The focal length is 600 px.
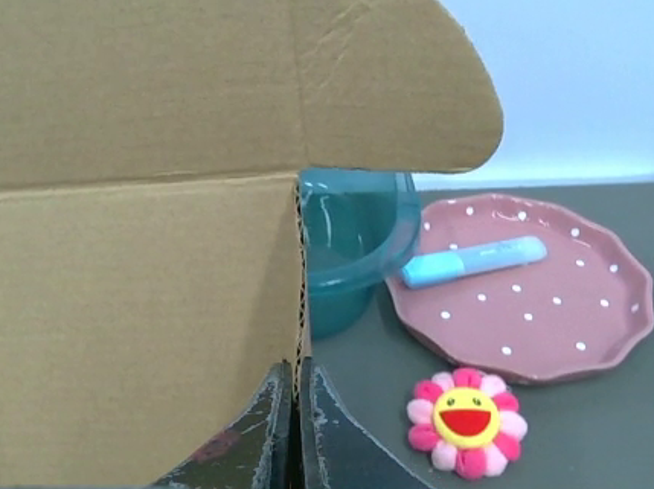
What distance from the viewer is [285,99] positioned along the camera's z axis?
155 millimetres

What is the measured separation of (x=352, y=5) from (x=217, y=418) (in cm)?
12.3

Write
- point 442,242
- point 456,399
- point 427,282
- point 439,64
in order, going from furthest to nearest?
point 442,242, point 427,282, point 456,399, point 439,64

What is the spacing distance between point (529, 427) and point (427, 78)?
288 millimetres

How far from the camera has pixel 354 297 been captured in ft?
1.322

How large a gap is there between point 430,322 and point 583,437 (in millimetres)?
124

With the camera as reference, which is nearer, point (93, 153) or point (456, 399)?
point (93, 153)

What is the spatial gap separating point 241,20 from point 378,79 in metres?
0.036

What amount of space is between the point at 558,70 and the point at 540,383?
29.7cm

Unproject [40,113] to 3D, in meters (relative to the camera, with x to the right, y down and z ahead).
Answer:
(-0.077, -0.035, 0.161)

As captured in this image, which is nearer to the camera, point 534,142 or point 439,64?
point 439,64

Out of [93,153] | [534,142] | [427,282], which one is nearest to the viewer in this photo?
[93,153]

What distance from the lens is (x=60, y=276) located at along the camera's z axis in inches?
7.02

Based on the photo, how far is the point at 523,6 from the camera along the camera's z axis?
50.4 centimetres

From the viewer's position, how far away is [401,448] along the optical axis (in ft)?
1.171

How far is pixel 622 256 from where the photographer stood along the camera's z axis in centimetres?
46.2

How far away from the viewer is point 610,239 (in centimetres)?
47.5

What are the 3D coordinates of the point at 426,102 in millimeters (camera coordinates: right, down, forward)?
(24, -34, 149)

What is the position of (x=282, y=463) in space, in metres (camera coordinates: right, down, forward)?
(-0.006, 0.032, 0.083)

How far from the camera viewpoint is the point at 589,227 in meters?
0.488

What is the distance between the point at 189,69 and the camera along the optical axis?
0.154 m

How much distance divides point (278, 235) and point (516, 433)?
0.814ft

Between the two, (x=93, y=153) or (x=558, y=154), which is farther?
(x=558, y=154)
